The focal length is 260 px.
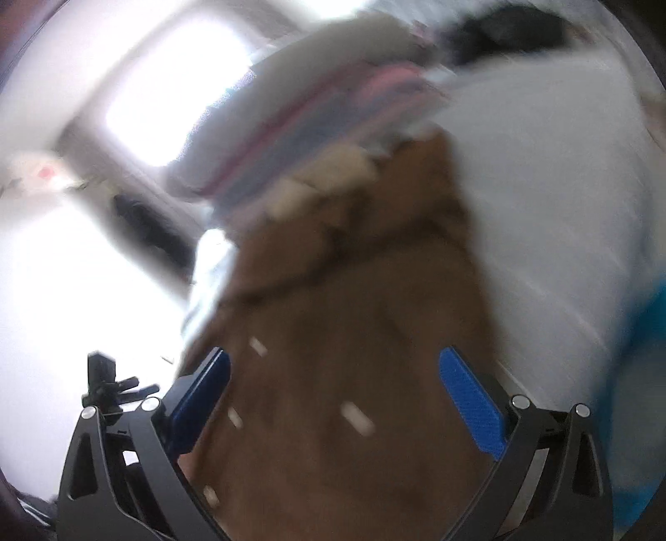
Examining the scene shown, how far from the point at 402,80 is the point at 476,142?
0.36m

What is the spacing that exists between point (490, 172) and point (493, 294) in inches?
8.29

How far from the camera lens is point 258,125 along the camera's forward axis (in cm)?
63.0

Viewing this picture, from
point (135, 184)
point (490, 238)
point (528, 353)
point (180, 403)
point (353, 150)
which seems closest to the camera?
point (180, 403)

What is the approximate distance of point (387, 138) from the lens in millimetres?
649

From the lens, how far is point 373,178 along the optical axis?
0.46 meters

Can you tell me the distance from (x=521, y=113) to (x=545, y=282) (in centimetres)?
41.0

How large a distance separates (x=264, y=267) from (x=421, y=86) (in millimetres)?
661

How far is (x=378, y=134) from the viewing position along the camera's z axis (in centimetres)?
66.2

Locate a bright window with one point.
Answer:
(175,104)

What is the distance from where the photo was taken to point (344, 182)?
50.4cm

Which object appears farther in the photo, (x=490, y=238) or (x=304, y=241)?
(x=304, y=241)

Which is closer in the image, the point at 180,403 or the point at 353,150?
the point at 180,403

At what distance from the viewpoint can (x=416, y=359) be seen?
194 millimetres

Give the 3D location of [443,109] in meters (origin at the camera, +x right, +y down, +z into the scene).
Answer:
(0.302, -0.467, 0.553)

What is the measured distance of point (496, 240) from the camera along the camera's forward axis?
23.9cm

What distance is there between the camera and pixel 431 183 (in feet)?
0.95

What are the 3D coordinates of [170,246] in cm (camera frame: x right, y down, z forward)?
(-153.0, -28.4, 202.0)
